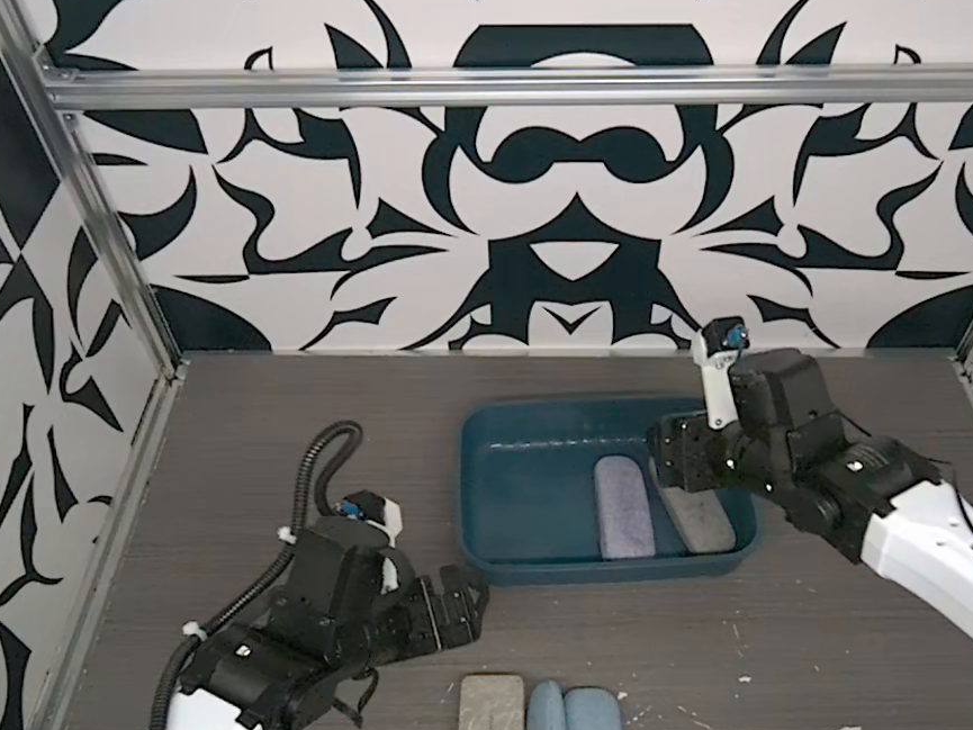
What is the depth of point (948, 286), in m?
1.202
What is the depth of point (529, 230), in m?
1.120
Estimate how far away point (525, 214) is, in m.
1.099
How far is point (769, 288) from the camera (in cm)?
119.3
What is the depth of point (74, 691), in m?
0.931
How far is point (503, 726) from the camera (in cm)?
86.0
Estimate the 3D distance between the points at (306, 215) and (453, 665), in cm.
59.6
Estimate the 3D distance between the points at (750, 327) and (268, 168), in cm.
69.3
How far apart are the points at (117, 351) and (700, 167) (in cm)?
79.1
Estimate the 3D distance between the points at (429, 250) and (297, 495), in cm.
60.9
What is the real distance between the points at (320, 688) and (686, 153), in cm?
77.2
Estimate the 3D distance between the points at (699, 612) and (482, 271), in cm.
54.1
